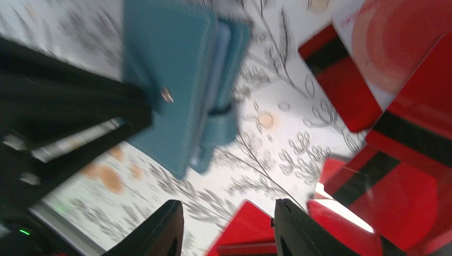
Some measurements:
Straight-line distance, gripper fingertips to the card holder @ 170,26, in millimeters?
The gap from the gripper tips to the card holder @ 170,26 is around 92 mm.

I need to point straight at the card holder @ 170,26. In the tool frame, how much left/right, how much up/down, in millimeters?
The alignment correction needed for the card holder @ 170,26 in the tool frame is 31 mm to the left and 69 mm up.

